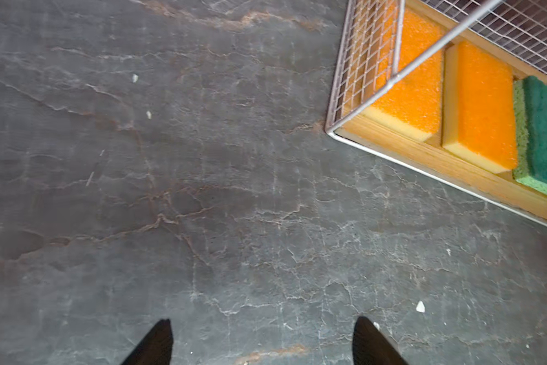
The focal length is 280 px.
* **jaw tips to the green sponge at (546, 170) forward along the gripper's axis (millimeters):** 184
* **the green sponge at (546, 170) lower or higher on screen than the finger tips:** higher
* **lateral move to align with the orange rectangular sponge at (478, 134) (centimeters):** 20.7 to the right
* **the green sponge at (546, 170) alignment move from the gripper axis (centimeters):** 28.8 to the right and 3.1 down
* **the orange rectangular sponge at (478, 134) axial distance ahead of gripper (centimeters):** 18.4
